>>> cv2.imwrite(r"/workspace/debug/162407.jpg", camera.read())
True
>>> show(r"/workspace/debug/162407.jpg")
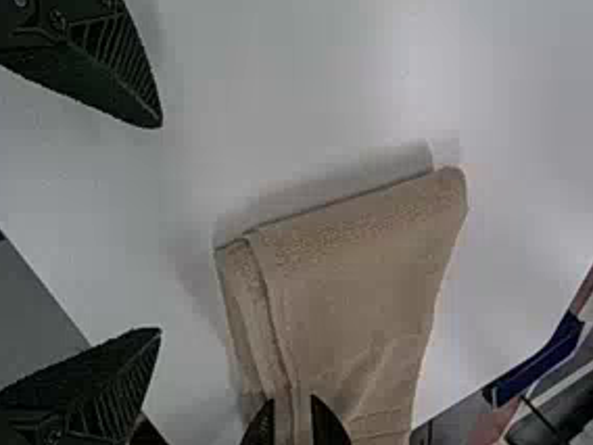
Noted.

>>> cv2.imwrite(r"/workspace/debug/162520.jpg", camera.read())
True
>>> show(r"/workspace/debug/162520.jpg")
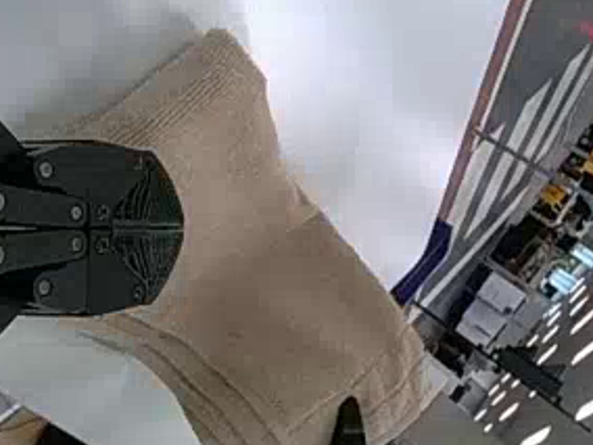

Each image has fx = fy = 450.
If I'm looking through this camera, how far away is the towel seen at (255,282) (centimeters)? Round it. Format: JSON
{"answer_cm": 34}

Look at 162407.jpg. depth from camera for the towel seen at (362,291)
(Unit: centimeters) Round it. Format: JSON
{"answer_cm": 34}

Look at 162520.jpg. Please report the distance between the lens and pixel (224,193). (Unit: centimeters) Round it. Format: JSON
{"answer_cm": 30}

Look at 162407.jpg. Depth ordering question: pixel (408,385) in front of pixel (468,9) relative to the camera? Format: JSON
{"answer": false}

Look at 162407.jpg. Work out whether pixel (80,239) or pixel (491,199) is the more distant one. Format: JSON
{"answer": "pixel (491,199)"}

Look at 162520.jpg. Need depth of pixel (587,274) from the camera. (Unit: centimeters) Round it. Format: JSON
{"answer_cm": 841}

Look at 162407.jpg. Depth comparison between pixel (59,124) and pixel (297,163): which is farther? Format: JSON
{"answer": "pixel (297,163)"}

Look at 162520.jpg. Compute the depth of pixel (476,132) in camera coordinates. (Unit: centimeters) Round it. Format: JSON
{"answer_cm": 330}

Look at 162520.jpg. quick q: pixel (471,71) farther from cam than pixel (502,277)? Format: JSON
{"answer": false}

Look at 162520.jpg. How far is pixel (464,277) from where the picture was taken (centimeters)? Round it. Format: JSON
{"answer_cm": 737}

